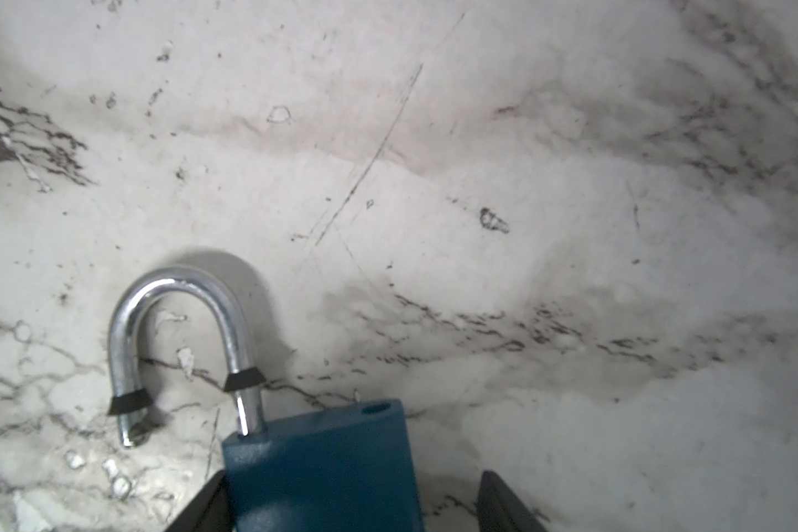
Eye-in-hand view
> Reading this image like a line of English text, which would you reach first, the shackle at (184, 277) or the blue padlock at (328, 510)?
The shackle.
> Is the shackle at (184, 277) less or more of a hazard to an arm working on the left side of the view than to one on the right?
More.
